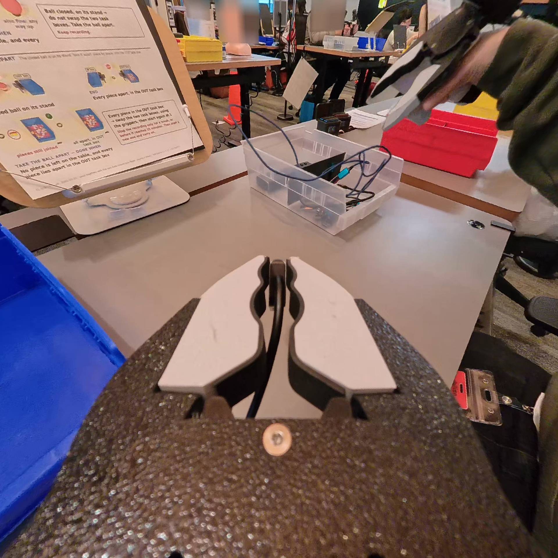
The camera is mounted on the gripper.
The spot at [479, 167] is less than 100 cm from camera, true?
Options: No | Yes
Yes
which of the spot at [422, 160] and the spot at [270, 400] does the camera see from farther away
Options: the spot at [422, 160] | the spot at [270, 400]
the spot at [422, 160]
Tell me how far into the scene the spot at [512, 121] sits, measured from the camera.
Options: 20 cm | 32 cm
32 cm
